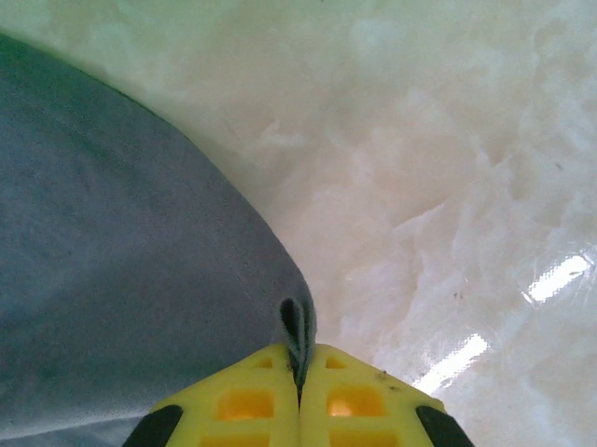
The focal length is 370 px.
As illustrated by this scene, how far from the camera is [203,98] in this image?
0.493ft

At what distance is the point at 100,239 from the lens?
17.5 cm

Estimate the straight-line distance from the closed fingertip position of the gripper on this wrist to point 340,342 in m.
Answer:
0.074

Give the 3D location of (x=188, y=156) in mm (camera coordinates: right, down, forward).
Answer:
(-48, -31, 161)

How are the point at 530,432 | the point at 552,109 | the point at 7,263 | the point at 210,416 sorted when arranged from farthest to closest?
1. the point at 7,263
2. the point at 530,432
3. the point at 552,109
4. the point at 210,416

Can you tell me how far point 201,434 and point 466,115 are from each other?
13.5cm

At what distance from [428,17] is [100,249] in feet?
0.569

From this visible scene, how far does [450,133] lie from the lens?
0.457 ft

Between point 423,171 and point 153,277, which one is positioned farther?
point 153,277

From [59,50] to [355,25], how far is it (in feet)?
0.411

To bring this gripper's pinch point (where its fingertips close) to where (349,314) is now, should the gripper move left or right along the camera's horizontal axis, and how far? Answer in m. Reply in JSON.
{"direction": "right", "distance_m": 0.021}

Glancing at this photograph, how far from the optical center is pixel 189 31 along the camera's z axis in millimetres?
146

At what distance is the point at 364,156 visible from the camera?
0.146m

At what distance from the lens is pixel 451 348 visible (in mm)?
156

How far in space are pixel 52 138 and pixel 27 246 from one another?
0.182ft

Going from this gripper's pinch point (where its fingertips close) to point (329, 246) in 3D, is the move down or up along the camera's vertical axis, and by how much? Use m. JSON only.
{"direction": "up", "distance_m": 0.027}

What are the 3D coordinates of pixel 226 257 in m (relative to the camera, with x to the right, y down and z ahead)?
(-0.034, 0.014, 0.172)

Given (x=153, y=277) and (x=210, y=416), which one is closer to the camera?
(x=210, y=416)

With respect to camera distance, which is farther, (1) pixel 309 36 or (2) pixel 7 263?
(2) pixel 7 263

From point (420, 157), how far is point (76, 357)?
0.643 ft

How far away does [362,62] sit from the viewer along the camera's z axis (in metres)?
0.139

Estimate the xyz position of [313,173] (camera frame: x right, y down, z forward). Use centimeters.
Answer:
(0.6, -2.2, 15.0)

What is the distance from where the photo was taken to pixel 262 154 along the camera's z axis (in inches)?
5.96

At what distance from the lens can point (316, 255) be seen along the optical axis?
15.7 centimetres

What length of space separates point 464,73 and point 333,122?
51 millimetres

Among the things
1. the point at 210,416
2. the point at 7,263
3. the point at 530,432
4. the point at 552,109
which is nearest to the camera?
the point at 210,416

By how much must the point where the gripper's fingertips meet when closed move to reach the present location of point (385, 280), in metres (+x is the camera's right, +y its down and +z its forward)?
(0.036, -0.013, 0.061)
